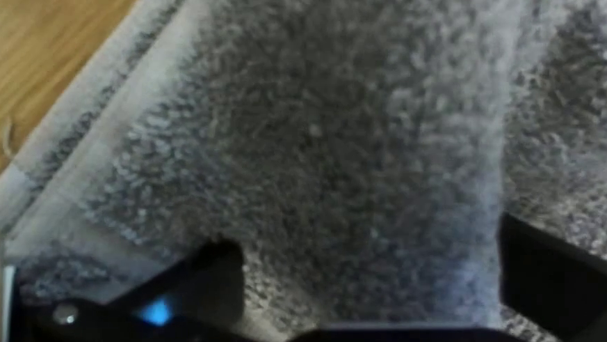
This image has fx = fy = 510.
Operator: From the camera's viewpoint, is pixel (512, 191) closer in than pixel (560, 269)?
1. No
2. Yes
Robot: 1
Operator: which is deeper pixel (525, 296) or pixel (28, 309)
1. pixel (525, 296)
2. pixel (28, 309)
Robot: 1
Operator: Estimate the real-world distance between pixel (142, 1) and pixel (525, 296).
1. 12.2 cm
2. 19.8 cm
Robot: 1
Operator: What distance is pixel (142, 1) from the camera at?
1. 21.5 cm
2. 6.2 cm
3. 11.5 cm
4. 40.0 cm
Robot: 3
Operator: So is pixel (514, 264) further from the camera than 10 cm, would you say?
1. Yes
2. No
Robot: 1
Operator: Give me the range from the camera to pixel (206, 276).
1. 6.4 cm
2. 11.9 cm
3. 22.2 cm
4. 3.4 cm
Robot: 2
